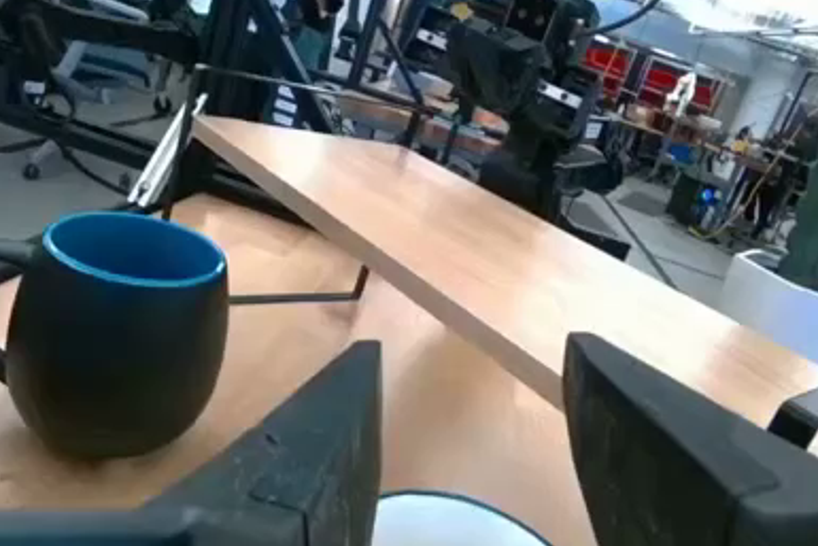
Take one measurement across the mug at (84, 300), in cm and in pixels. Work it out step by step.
True size ≈ 12.2 cm
Opposite edges: (84, 213), (84, 457)
Size in the image = 457 − 213 = 244 px
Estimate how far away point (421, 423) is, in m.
0.470
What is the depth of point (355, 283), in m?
0.665
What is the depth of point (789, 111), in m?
4.528
